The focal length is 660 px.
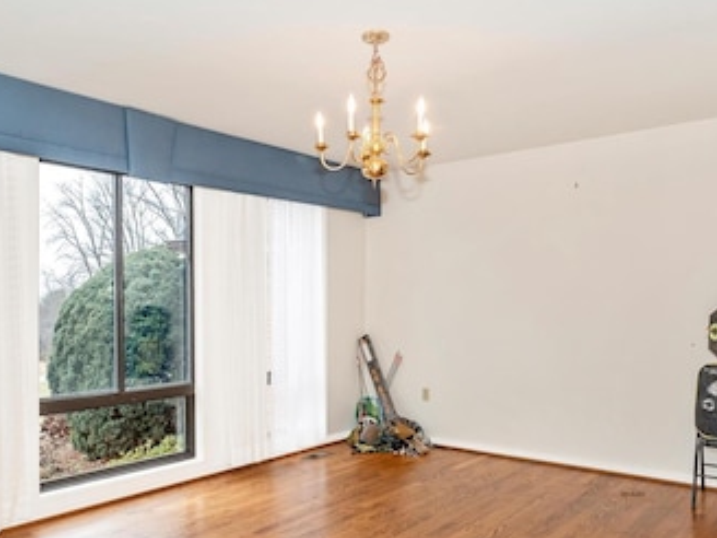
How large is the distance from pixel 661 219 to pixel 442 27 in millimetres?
2666

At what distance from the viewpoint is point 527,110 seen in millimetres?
4479

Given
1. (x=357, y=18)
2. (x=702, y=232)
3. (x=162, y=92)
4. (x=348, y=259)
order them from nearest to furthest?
(x=357, y=18) → (x=162, y=92) → (x=702, y=232) → (x=348, y=259)

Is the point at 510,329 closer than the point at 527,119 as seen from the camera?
No

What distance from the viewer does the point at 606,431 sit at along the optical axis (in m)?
5.06

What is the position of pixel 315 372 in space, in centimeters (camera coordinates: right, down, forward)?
(-39, 94, 583)

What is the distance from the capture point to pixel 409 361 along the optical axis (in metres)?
6.20

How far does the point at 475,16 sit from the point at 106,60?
184cm

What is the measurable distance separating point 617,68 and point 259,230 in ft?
9.02

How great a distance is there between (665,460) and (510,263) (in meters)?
1.91

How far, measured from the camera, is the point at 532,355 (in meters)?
5.47

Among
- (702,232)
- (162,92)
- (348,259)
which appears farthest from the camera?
(348,259)

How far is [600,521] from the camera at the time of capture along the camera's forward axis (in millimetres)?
3903

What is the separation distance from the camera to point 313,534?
11.8 feet

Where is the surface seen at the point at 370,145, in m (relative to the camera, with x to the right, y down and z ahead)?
(0.04, -0.54, 3.05)

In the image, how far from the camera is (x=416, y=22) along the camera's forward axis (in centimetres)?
308

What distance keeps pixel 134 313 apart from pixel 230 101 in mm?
1552

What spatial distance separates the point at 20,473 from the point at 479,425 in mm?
3669

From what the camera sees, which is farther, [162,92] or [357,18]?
[162,92]

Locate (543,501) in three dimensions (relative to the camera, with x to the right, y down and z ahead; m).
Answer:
(1.20, 1.54, 4.28)

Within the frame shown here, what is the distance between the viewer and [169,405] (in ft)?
15.4

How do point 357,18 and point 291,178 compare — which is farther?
point 291,178

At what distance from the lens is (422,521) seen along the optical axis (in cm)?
386
